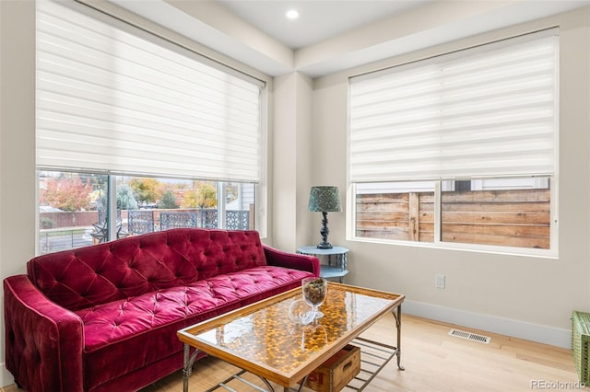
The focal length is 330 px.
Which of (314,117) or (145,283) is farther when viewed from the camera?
(314,117)

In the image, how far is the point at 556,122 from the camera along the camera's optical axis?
260cm

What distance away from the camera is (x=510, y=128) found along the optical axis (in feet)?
9.16

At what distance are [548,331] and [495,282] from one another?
48 centimetres

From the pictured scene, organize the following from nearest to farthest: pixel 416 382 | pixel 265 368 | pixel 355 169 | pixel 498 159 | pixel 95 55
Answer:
1. pixel 265 368
2. pixel 416 382
3. pixel 95 55
4. pixel 498 159
5. pixel 355 169

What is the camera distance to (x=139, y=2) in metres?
2.43

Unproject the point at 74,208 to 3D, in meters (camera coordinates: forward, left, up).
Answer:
(2.33, 1.56, -0.09)

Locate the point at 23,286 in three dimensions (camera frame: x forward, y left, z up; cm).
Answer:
(182, 150, -50)

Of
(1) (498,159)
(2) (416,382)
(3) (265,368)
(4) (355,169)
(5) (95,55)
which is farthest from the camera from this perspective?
(4) (355,169)

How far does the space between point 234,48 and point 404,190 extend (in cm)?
219

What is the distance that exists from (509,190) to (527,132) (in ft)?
1.70

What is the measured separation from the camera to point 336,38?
334cm

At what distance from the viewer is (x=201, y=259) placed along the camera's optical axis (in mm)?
2760

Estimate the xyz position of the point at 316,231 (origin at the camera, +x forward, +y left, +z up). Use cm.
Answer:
(388, -26, -42)

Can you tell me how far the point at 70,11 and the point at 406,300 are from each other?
3632 mm

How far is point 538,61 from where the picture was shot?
2697 millimetres

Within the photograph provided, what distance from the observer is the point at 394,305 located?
1.99 meters

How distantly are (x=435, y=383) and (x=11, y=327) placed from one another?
2.46 metres

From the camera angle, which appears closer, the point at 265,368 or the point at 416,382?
the point at 265,368

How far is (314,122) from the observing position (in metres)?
3.92

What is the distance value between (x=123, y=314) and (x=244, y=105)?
243 cm

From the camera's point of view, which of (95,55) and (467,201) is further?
(467,201)

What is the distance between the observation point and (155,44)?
2.75 meters
